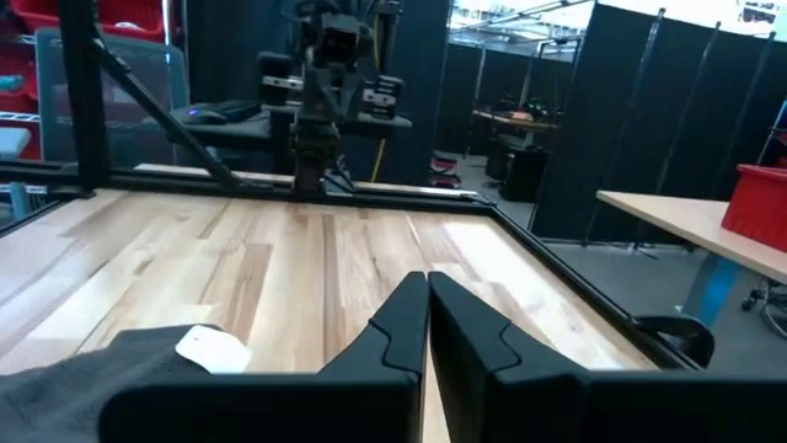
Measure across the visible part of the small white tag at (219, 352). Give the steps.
True span ≈ 4.7 cm
Edge pixels: (187, 334), (244, 367)
Span in pixels = √((244 - 187)² + (367 - 334)²) = 66 px
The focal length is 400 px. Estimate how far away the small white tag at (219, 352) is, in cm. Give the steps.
Distance = focal length · true span / span in pixels = 400 · 4.7 / 66 = 28.5 cm
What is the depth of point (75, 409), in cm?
25.7
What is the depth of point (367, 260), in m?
0.543
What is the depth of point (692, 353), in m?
0.420
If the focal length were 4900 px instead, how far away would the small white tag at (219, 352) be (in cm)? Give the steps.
Distance = focal length · true span / span in pixels = 4900 · 4.7 / 66 = 348.9 cm
